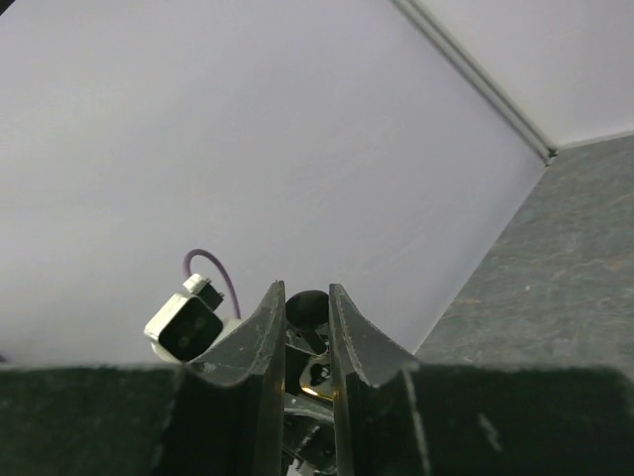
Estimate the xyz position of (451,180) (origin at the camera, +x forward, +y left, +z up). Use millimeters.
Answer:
(825, -291, 124)

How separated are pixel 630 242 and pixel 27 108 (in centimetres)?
94.5

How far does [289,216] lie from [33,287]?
466 millimetres

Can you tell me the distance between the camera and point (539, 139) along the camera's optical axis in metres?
0.841

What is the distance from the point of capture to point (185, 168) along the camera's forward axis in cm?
70.7

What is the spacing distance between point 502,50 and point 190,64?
58.5 centimetres

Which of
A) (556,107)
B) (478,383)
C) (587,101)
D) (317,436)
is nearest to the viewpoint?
(478,383)

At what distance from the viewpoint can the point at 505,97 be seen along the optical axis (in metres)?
0.814

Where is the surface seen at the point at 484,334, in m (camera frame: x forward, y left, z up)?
(0.624, -0.275, -0.155)

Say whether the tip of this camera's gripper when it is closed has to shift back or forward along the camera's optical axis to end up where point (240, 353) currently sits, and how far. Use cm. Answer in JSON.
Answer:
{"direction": "back", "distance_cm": 6.6}

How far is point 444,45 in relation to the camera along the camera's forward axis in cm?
78.5

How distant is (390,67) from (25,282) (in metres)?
0.786

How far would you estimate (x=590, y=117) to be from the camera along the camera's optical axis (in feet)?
2.355

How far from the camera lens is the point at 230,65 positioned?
71.3 cm

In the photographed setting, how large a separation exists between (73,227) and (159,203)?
0.150 meters

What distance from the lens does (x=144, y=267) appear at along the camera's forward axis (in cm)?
70.1

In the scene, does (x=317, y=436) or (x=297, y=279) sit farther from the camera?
(x=297, y=279)

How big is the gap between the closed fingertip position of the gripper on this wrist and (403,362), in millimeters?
75

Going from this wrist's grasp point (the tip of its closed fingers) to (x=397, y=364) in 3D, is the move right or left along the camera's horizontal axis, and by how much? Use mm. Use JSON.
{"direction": "right", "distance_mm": 18}

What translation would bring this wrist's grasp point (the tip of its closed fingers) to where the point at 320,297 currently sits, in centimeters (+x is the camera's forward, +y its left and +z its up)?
(0.0, -0.4, -0.2)

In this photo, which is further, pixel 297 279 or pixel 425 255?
pixel 425 255

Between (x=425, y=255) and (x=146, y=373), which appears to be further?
(x=425, y=255)

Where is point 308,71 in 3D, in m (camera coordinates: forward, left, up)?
(0.746, 0.013, 0.323)

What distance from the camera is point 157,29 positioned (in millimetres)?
681

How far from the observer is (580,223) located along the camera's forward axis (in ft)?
2.020

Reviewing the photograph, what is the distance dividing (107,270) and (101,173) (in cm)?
17.2

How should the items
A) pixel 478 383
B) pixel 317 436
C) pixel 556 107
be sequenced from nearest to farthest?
pixel 478 383, pixel 317 436, pixel 556 107
